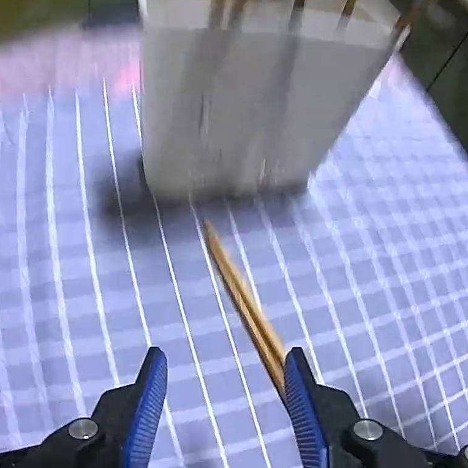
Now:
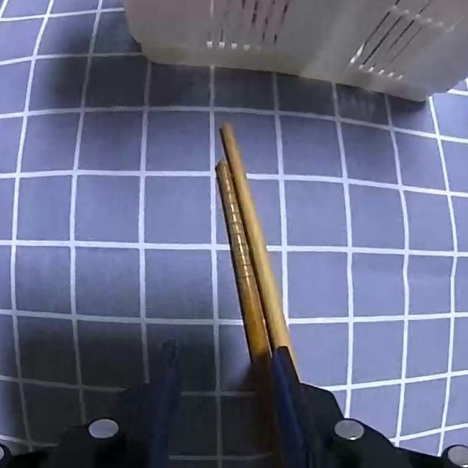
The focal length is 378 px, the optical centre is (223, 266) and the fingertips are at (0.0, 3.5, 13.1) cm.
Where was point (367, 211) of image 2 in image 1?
[294, 264]
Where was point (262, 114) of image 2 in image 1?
[223, 218]
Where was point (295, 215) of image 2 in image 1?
[256, 272]
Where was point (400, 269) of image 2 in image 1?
[322, 291]
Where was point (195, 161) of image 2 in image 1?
[196, 253]
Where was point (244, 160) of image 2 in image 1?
[222, 246]
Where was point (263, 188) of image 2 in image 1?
[235, 260]
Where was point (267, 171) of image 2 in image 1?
[235, 253]
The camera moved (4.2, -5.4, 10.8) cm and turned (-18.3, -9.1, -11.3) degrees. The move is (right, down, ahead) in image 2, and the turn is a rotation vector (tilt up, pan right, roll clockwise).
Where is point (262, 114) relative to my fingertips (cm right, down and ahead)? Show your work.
Same point in image 1: (223, 218)
Lens distortion: noticeable, but triangulation still works here
Corrected for the turn = (223, 218) rotated by (18.3, 9.1, 11.3) degrees = (310, 92)
Disparity in x = 310 - 262 = 48 px
Pixels from centre = 310 - 223 = 87 px
Depth = (focal length * move right - pixels from centre * move ahead) / disparity = (378 * 4.2 - 87 * 10.8) / 48 = (1587.6 - 939.6) / 48 = 648 / 48 = 13.5 cm
Right of the camera ≈ 1.5 cm
Down from the camera ≈ -5.8 cm
From the fingertips = (right, down, depth) - fingertips = (1.5, -5.8, 13.5) - (0.0, 3.5, 13.1) = (1.5, -9.3, 0.4) cm
Between the fingers? no
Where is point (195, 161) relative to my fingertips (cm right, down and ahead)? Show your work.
Same point in image 1: (196, 253)
Lens distortion: small
Corrected for the turn = (196, 253) rotated by (18.3, 9.1, 11.3) degrees = (272, 127)
Disparity in x = 272 - 195 = 77 px
Pixels from centre = 272 - 223 = 49 px
Depth = (focal length * move right - pixels from centre * move ahead) / disparity = (378 * 4.2 - 49 * 10.8) / 77 = (1587.6 - 529.2) / 77 = 1058.4 / 77 = 13.7 cm
Right of the camera ≈ -1.1 cm
Down from the camera ≈ -4.0 cm
From the fingertips = (right, down, depth) - fingertips = (-1.1, -4.0, 13.7) - (0.0, 3.5, 13.1) = (-1.1, -7.5, 0.6) cm
Between the fingers? no
